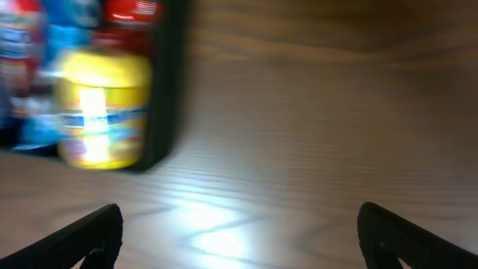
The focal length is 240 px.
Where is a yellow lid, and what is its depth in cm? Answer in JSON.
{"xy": [93, 66], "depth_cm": 17.6}
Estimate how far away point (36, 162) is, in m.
0.30
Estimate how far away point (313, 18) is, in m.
0.25
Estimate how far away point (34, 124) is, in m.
0.22
